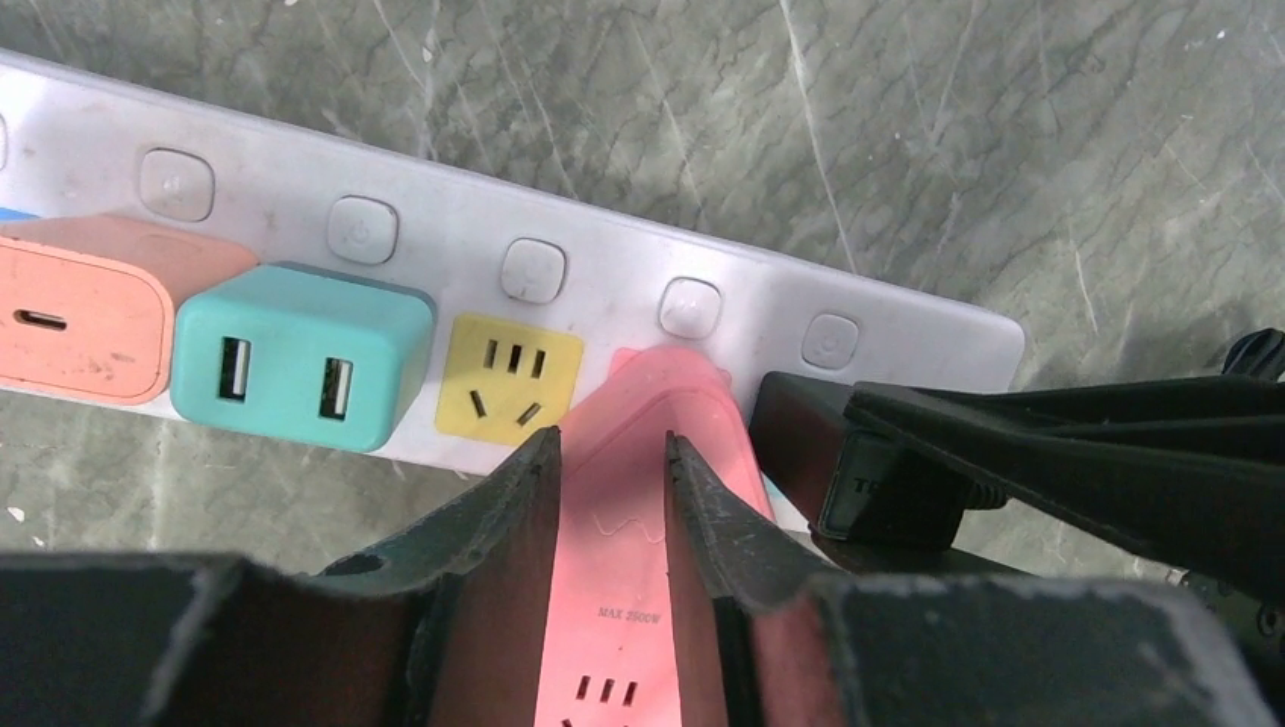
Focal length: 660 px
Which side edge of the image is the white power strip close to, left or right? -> left
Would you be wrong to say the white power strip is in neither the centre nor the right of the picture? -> no
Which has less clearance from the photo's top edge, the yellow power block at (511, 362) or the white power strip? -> the white power strip
